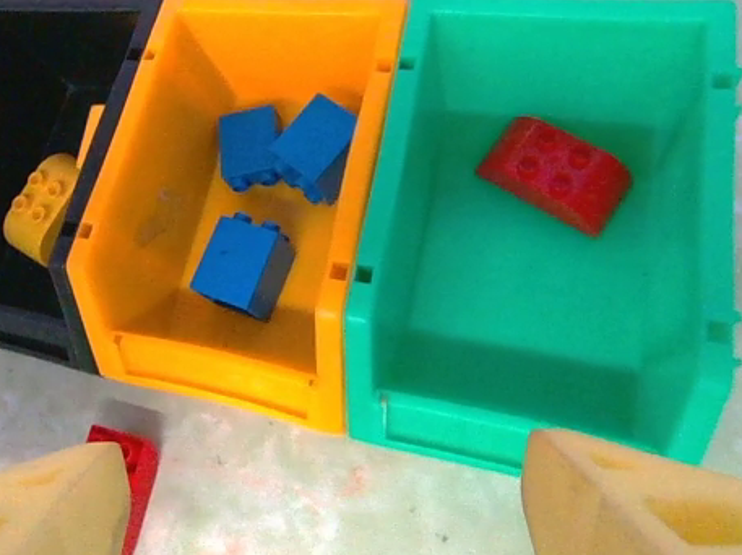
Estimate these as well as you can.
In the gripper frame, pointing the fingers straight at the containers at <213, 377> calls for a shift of 0.04 metres left and 0.10 metres down.
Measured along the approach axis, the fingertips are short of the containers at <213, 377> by 0.15 metres.
